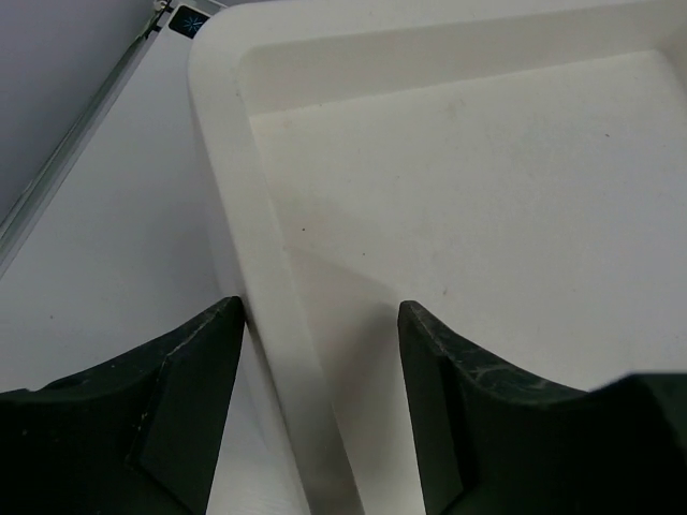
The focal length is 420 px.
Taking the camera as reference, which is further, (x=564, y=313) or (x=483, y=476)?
(x=564, y=313)

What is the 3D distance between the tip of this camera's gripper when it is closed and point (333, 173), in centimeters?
5.2

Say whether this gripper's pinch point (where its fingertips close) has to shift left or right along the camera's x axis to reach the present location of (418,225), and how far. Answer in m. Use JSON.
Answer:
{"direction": "right", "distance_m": 0.038}

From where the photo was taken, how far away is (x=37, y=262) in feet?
1.14

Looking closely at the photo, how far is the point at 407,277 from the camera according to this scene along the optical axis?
0.16 meters

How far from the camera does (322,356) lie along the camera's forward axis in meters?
0.14

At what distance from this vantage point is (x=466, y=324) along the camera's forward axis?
16.0 cm

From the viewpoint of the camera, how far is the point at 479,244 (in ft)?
0.56

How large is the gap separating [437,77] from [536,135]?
5.3 cm

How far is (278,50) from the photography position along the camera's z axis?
135 mm

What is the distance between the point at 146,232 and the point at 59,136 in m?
0.14

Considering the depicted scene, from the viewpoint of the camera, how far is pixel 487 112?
0.18 m

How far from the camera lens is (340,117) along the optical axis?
0.17 meters

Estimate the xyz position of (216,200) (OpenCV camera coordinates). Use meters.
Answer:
(-0.036, -0.019, 0.129)

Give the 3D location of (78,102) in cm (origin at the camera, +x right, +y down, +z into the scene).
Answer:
(-25.2, -15.6, 41.0)

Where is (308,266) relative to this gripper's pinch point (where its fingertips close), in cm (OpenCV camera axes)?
(-0.4, -1.5, 0.0)

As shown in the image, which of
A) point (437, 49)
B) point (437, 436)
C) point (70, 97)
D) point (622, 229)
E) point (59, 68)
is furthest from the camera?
point (70, 97)

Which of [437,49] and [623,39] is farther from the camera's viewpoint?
[623,39]

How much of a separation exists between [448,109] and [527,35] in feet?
0.14

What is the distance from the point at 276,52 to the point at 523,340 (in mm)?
139

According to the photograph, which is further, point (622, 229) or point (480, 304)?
point (622, 229)

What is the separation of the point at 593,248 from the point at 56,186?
0.41m

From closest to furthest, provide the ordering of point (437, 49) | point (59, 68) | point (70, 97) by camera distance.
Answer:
point (437, 49) < point (59, 68) < point (70, 97)

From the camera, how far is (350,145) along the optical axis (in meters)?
0.17

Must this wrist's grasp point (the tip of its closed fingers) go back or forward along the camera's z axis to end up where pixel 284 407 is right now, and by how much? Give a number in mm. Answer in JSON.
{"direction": "back", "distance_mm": 33}

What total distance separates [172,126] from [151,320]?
0.19 metres

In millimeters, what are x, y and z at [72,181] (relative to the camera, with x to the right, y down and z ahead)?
(-234, -71, 371)
